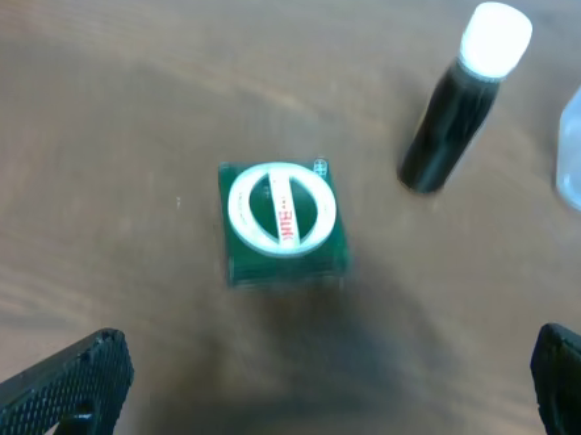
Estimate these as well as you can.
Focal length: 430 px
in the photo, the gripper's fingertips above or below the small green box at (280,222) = below
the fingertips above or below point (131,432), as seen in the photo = above
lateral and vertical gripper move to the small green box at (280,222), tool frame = left: 2.0cm; down: 3.4cm
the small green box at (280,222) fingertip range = 12.5cm
